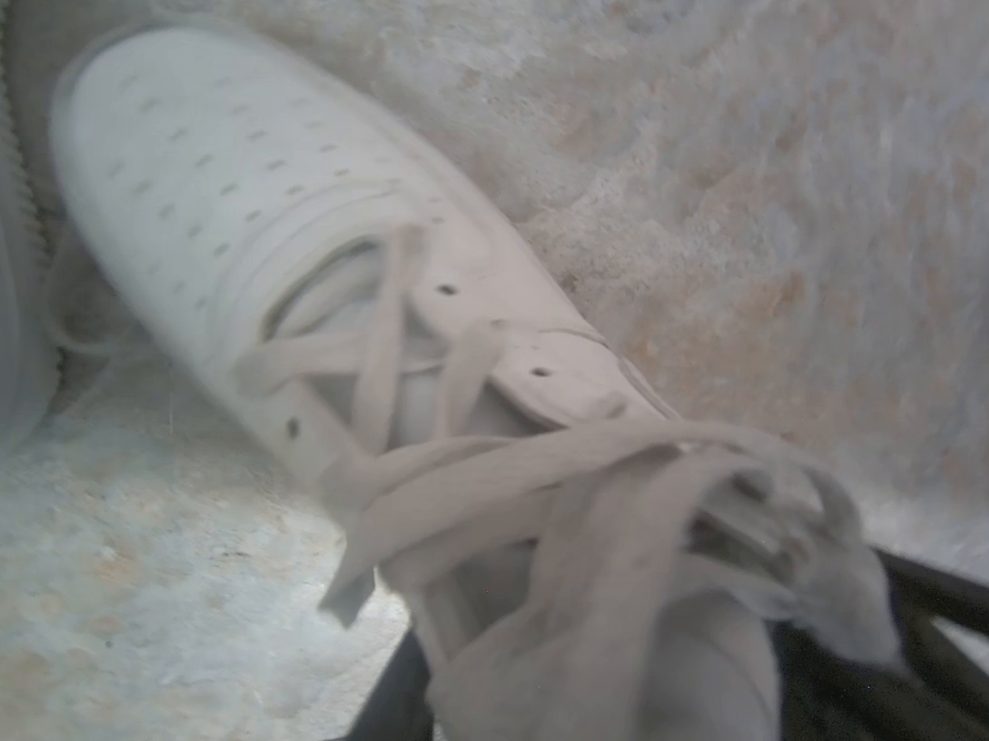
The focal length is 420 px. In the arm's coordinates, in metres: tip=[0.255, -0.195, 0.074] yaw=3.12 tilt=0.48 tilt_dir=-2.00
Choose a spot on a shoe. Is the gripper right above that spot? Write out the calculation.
Shoe: pixel (322, 230)
Spot straight below the gripper: (459, 526)
Offset right in the image ≈ -0.036 m
Offset up in the image ≈ 0.081 m
Image right, in the arm's axes = (cos(yaw), sin(yaw)) = (cos(3.12), sin(3.12)) = (-1.000, 0.022)
Image up, in the arm's axes = (-sin(yaw), cos(yaw)) = (-0.022, -1.000)
Move = offset right × image right + offset up × image up = -0.036 × (-1.000, 0.022) + 0.081 × (-0.022, -1.000) = (0.034, -0.082) m
Target = tip + move = (0.255, -0.195) + (0.034, -0.082) = (0.289, -0.277) m
Length of the move = √(0.034² + (-0.082)²) = 0.089 m
Lined up (within 0.02 m)? 0.089 ≥ 0.02, so no
